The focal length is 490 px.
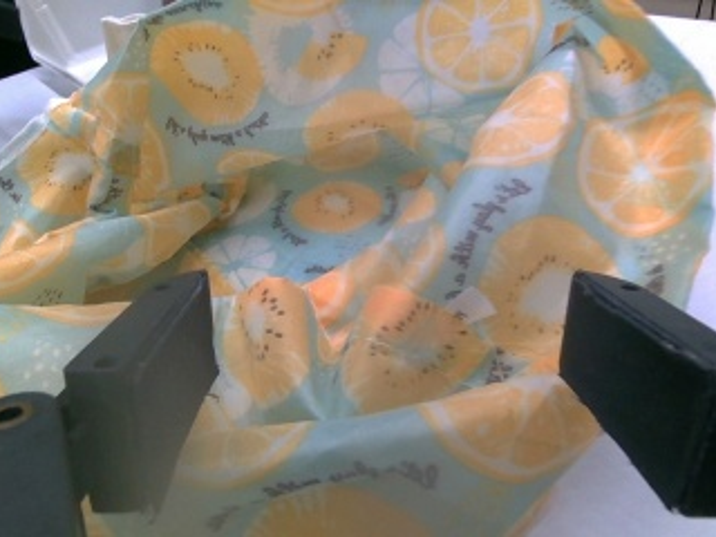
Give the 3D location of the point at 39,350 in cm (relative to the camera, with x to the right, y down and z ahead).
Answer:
(-8.8, 2.3, 13.1)

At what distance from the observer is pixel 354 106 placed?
0.743 ft

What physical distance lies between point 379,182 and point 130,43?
0.132 meters

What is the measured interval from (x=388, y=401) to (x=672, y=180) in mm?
117

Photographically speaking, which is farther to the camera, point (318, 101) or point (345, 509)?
point (318, 101)

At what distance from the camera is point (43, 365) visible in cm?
12.8

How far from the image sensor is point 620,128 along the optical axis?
7.00 inches

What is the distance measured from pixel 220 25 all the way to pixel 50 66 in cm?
35.2

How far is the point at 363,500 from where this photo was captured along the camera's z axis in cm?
10.5

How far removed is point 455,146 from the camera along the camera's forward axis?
225 mm

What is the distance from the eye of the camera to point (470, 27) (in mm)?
209

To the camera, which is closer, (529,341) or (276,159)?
(529,341)

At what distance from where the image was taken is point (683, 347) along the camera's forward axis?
2.70 inches

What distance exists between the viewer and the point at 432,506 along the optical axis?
0.352 ft

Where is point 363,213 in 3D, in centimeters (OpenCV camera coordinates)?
(0.3, -2.8, 25.2)

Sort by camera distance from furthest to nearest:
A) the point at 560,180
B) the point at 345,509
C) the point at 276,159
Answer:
the point at 276,159 > the point at 560,180 > the point at 345,509

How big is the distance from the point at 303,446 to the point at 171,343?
0.038m
